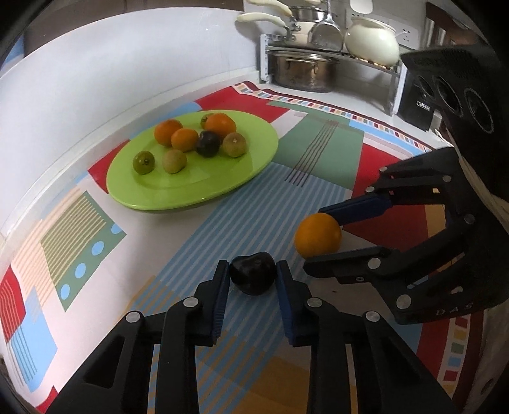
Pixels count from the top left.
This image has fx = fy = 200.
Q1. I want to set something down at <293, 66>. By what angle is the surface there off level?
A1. 82°

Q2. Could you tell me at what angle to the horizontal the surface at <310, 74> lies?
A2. 85°

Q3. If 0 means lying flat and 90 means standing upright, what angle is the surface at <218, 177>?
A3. 18°

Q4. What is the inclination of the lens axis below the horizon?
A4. 48°

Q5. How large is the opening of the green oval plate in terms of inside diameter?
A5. 19 cm

